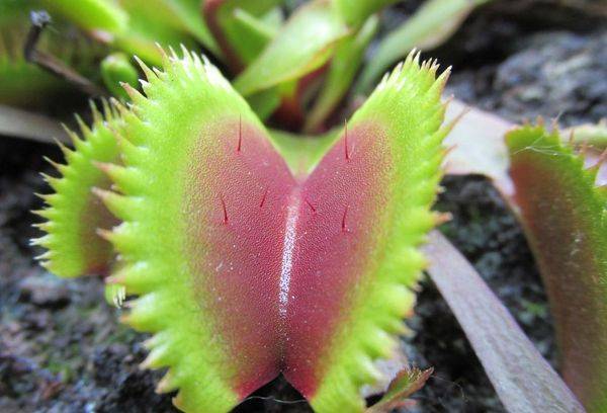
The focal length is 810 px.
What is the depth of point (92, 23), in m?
0.07
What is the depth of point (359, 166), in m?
0.05
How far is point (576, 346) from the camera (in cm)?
5.7
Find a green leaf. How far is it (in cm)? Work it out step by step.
Pixel: (251, 224)
Edge pixels: (111, 297), (439, 166)
Size in pixels = sqrt((439 - 111)**2 + (297 - 166)**2) = 353 px
True size ~ 2.2 cm
Distance from the camera = focal length * true size / size in pixels = 810 * 2.2 / 353 = 5.0 cm
